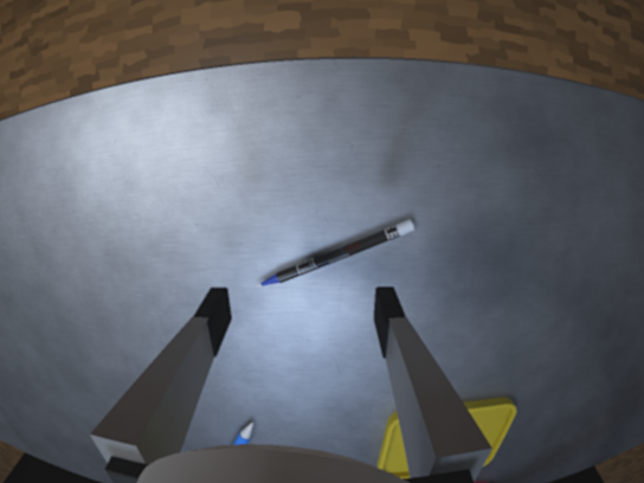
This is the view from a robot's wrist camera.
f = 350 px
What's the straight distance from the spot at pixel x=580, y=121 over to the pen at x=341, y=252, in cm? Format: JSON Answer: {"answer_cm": 21}
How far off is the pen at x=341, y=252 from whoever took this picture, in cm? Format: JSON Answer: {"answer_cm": 23}
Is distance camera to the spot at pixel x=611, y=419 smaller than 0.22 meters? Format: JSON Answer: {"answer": false}
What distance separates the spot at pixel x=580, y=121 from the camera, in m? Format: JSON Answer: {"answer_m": 0.20}
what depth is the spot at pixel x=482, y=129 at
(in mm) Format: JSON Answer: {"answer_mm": 208}
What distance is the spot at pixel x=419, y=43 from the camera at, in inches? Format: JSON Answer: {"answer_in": 36}
